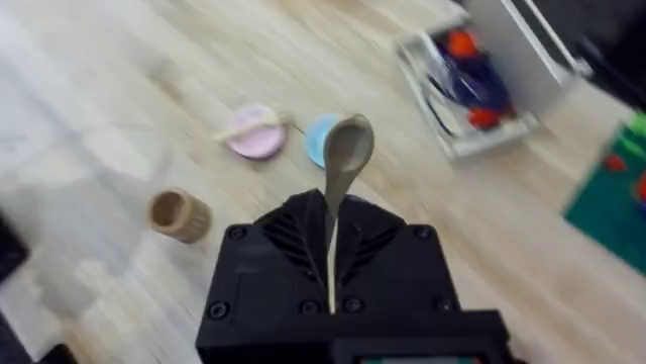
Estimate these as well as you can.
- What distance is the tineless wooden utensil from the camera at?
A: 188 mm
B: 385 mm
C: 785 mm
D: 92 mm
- A
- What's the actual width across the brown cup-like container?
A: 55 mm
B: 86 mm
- A
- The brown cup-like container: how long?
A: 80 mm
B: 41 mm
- A
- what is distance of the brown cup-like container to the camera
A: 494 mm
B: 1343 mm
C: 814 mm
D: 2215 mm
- A
